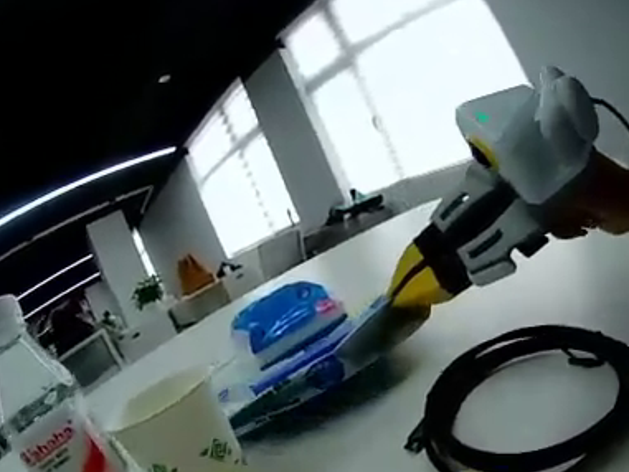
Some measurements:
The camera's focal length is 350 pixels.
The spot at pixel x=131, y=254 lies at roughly 4979 mm from the camera.
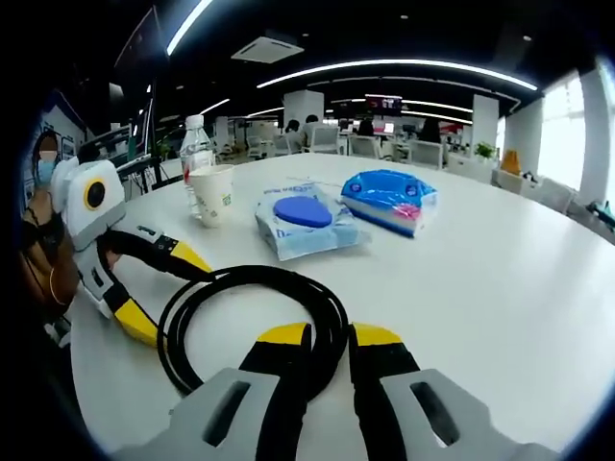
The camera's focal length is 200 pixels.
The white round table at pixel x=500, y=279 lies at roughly 175 mm from the camera.
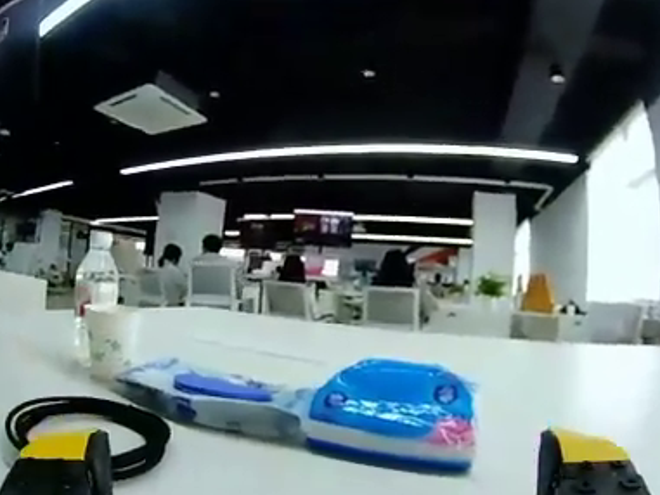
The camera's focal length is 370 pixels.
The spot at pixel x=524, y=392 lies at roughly 454 mm from the camera.
